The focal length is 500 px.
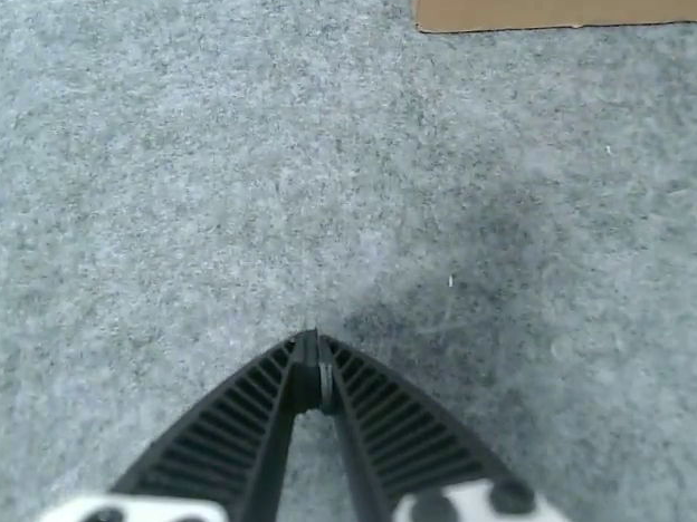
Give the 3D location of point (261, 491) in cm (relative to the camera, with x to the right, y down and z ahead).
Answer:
(-1.5, 3.9, 8.6)

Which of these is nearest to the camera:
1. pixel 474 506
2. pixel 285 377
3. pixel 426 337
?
pixel 474 506

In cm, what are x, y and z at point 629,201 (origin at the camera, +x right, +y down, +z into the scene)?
(10.0, -2.1, 18.1)

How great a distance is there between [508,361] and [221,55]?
0.166 meters

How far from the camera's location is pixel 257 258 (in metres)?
0.176

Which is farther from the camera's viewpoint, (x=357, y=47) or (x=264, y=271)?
(x=357, y=47)

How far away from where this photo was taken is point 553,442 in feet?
0.498

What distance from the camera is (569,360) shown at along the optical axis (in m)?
0.160

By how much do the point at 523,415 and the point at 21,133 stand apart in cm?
21.1

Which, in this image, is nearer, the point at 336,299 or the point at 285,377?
the point at 285,377

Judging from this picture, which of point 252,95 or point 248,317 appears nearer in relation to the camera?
point 248,317

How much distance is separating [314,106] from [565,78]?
0.331 ft

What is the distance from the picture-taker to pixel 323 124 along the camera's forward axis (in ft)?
0.647

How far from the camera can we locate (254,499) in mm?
81

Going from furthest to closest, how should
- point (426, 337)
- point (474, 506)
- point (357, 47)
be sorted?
point (357, 47), point (426, 337), point (474, 506)

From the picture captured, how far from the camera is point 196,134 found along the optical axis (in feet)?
0.646

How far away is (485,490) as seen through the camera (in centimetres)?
7.7

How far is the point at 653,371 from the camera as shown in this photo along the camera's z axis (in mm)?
159

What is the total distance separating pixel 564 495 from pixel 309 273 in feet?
0.336

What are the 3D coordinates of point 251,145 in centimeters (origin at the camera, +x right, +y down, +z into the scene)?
(-3.7, -4.4, 19.4)

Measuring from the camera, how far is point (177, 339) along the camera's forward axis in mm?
166

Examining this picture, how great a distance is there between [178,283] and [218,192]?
0.122 feet

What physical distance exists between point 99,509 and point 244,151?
144 mm
